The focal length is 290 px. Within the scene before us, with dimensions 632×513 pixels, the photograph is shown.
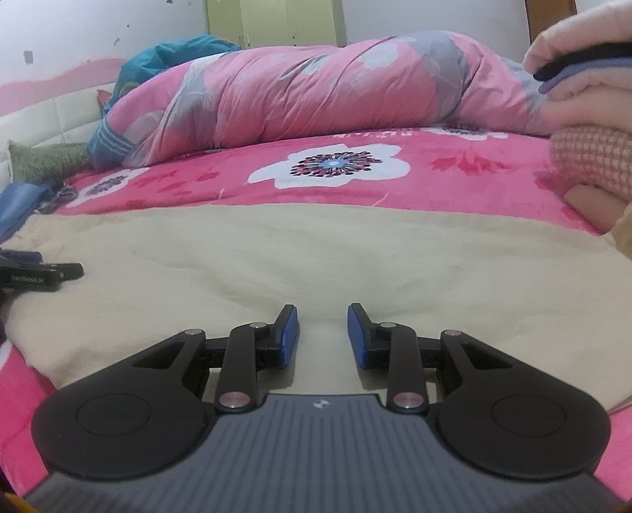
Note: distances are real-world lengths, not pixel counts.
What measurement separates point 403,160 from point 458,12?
2348mm

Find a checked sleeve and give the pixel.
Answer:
(593, 158)

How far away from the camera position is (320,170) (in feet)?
1.436

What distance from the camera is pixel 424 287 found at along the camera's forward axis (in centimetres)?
17.2

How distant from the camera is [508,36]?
161.4 centimetres

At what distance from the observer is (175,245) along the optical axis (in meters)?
0.248

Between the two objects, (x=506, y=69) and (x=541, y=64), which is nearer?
(x=541, y=64)

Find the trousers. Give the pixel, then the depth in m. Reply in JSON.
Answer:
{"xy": [316, 253], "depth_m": 0.213}

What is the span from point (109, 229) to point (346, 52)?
0.629 meters

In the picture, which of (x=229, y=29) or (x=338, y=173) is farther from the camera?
(x=229, y=29)

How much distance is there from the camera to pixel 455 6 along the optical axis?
1.630 meters

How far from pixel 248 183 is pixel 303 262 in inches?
10.66

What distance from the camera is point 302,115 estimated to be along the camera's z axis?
2.019 feet

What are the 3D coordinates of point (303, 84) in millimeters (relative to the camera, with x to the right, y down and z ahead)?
(-37, -356, 594)

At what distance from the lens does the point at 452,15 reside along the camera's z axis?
5.525 ft

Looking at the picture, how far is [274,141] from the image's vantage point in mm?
670

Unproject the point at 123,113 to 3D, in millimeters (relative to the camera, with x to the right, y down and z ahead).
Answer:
(-558, -369, 644)

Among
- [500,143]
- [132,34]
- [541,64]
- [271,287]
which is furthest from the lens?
[132,34]

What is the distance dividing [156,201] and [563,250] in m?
0.512
